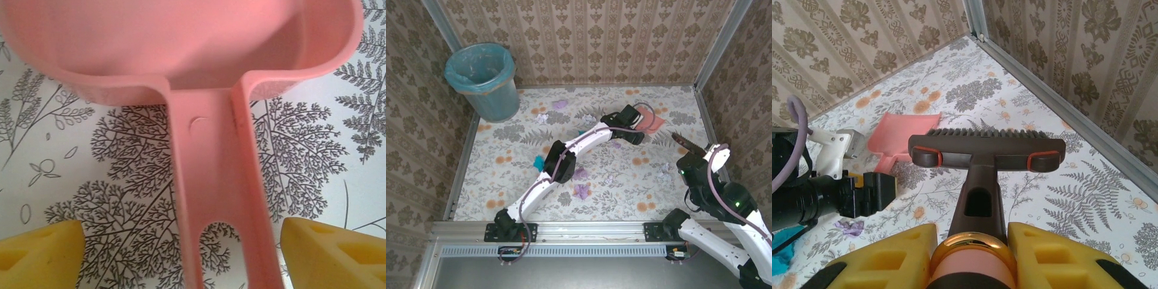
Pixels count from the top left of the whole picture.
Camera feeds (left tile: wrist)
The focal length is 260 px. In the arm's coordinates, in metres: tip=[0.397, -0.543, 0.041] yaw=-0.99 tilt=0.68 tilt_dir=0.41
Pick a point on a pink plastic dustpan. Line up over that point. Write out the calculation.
Pink plastic dustpan: at (162, 31)
Where the gripper would land: (182, 230)
Error right in the image: about -0.007 m
Error up in the image: about 0.088 m
Image right, in the arm's axes = (cos(yaw), sin(yaw)) = (cos(-0.99), sin(-0.99)) = (0.549, -0.836)
Image up, in the arm's axes = (-sin(yaw), cos(yaw)) = (0.836, 0.549)
Move = error right * image right + error up * image up = -0.007 * (0.549, -0.836) + 0.088 * (0.836, 0.549) = (0.070, 0.054) m
Goal = tip + move = (0.397, -0.543) + (0.070, 0.054) = (0.467, -0.489) m
Distance to move = sqrt(0.070^2 + 0.054^2) = 0.088 m
Lined up to begin with (within 0.02 m)? 0.088 >= 0.02, so no
